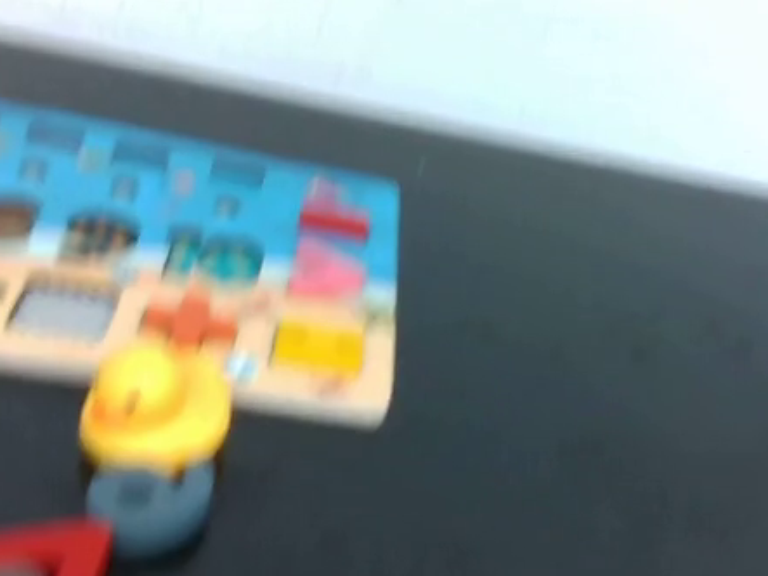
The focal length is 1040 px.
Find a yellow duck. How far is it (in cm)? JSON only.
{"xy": [156, 413], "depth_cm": 32.9}
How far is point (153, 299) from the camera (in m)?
0.412
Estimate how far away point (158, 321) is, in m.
0.402
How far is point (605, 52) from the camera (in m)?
0.599
